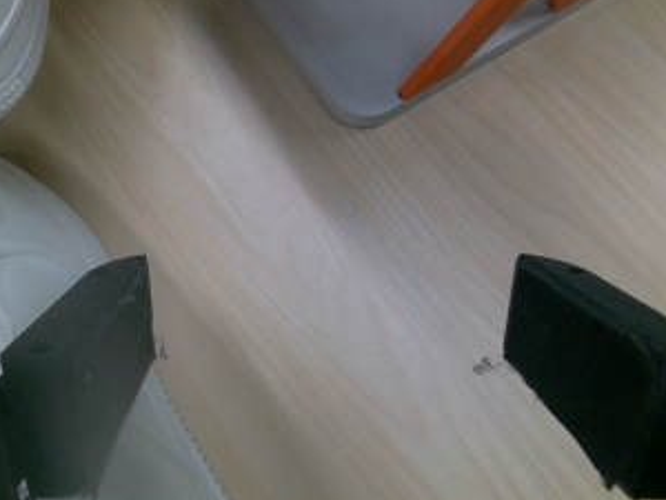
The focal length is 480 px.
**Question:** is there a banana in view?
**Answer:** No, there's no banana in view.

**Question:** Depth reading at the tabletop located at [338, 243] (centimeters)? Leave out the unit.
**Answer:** 25.1

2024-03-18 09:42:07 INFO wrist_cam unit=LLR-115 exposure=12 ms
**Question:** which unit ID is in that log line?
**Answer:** LLR-115

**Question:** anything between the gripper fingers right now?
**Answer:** No, the fingers are open with nothing held between them.

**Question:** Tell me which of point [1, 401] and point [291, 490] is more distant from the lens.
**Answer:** point [291, 490]

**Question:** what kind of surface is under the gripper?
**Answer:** Light wood-grain surface

